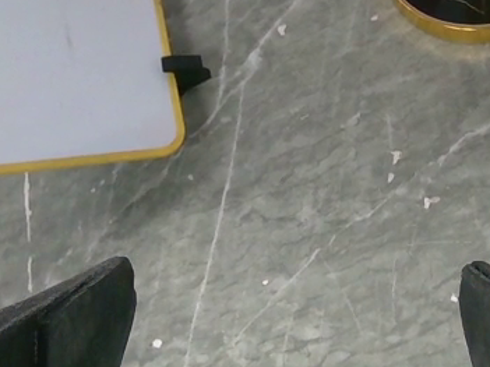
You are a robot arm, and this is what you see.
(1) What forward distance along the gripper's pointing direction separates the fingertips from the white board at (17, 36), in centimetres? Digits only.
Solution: 27.8
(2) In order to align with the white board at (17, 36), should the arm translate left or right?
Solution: left
